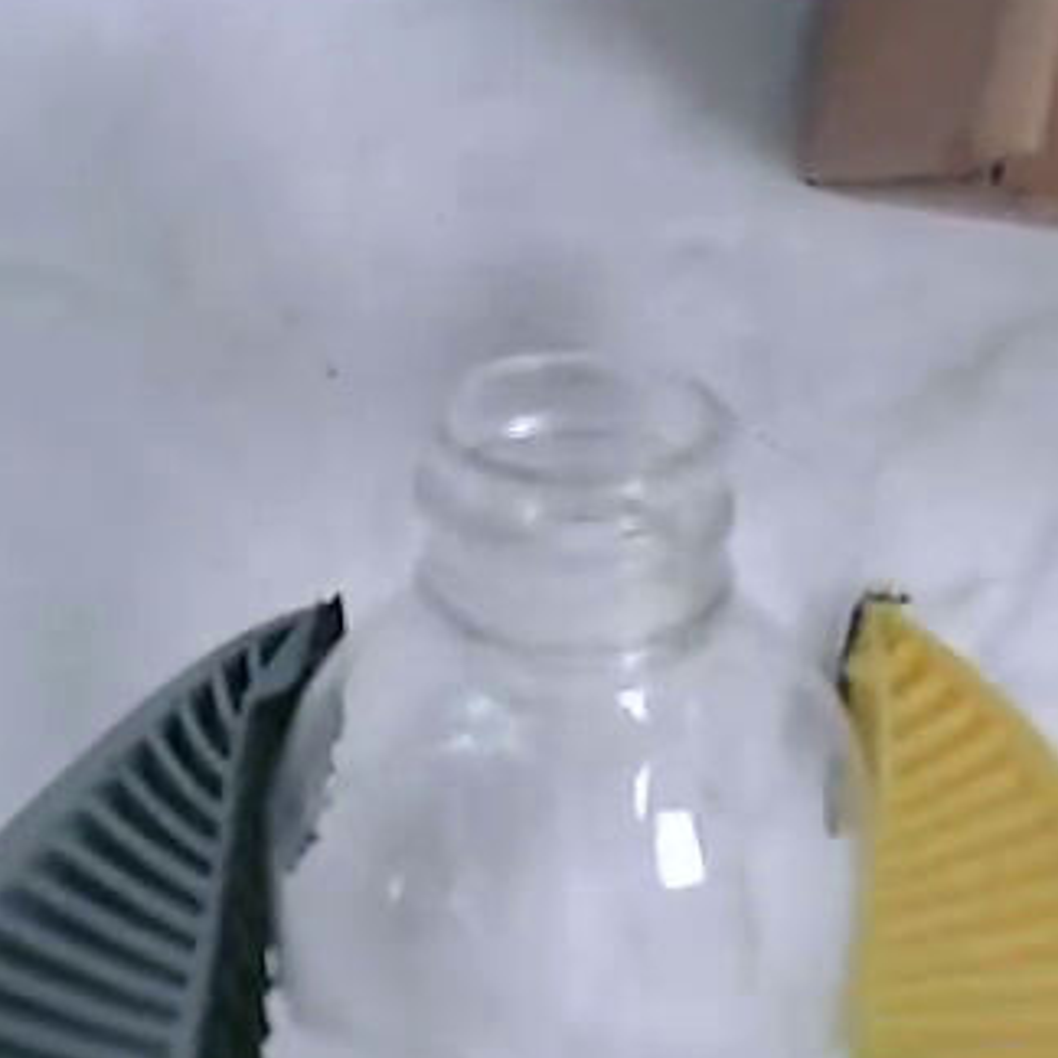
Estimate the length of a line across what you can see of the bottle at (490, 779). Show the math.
Actual size ≈ 4.3 cm
Edges: (279, 775), (851, 788)
Apparent size = √((851 - 279)² + (788 - 775)²) = 572 px
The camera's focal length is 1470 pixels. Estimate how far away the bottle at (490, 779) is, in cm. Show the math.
Distance = focal length × actual size / apparent size = 1470 × 4.3 / 572 = 11.1 cm
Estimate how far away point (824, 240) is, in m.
0.15
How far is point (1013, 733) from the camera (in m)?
0.11
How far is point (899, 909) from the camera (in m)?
0.10
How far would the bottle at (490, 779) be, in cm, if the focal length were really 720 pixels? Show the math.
Distance = focal length × actual size / apparent size = 720 × 4.3 / 572 = 5.4 cm
